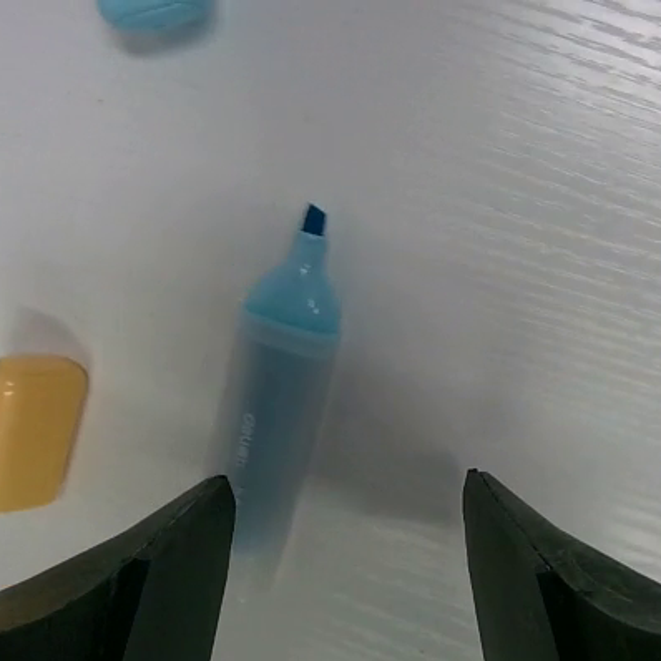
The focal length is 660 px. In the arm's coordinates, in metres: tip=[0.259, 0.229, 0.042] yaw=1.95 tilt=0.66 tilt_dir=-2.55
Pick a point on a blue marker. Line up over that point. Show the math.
Blue marker: at (291, 311)
Going straight down, the gripper lands at: (359, 467)
Gap right in the image ≈ -0.012 m
Gap up in the image ≈ 0.040 m
Image right, in the arm's axes = (cos(yaw), sin(yaw)) = (cos(1.95), sin(1.95)) = (-0.370, 0.929)
Image up, in the arm's axes = (-sin(yaw), cos(yaw)) = (-0.929, -0.370)
Move = gap right × image right + gap up × image up = -0.012 × (-0.370, 0.929) + 0.040 × (-0.929, -0.370) = (-0.033, -0.026) m
Goal = tip + move = (0.259, 0.229) + (-0.033, -0.026) = (0.226, 0.203) m
Distance to move = √((-0.033)² + (-0.026)²) = 0.042 m
Lined up to begin with (within 0.02 m)? 0.042 ≥ 0.02, so no
